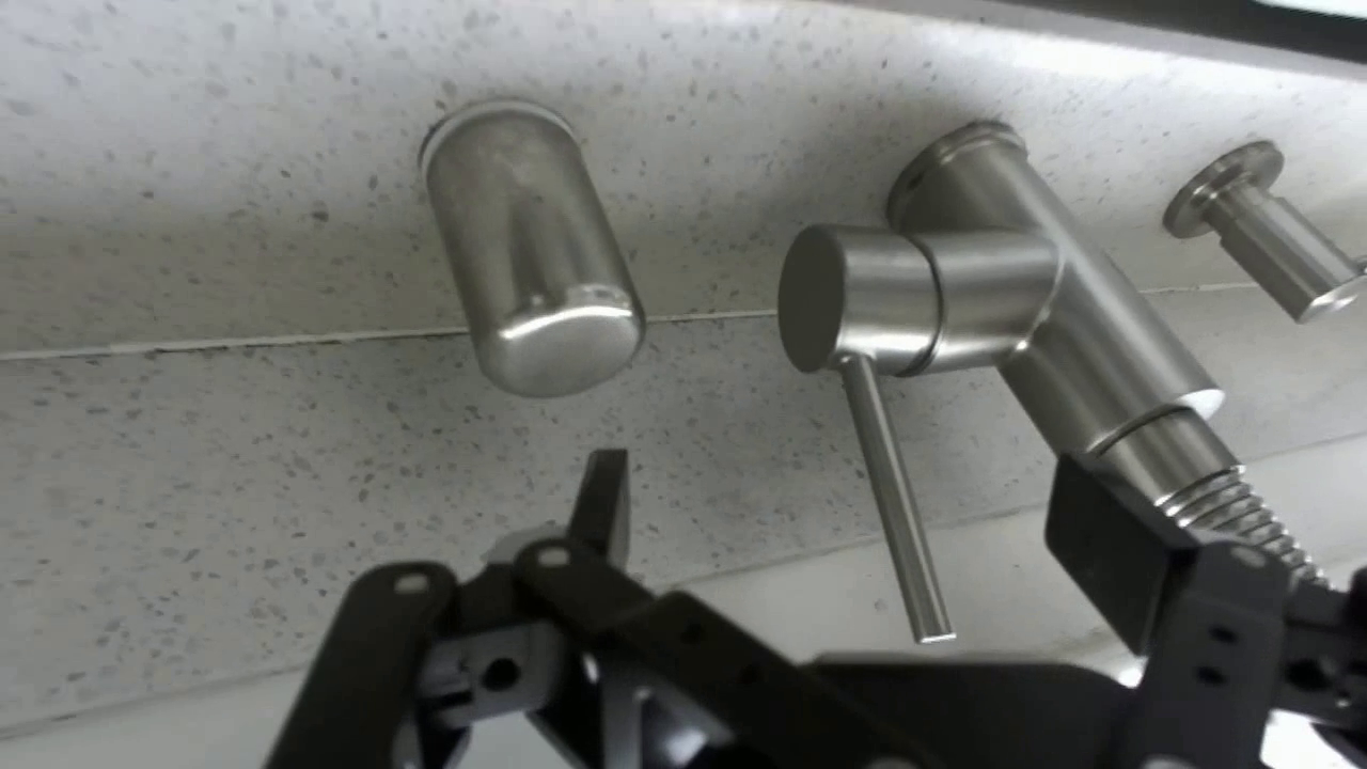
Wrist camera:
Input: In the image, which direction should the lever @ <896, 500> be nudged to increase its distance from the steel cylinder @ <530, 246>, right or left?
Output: right
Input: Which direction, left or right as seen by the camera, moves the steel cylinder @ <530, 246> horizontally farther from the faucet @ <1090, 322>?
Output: left
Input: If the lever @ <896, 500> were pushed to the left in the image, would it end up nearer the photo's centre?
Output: yes
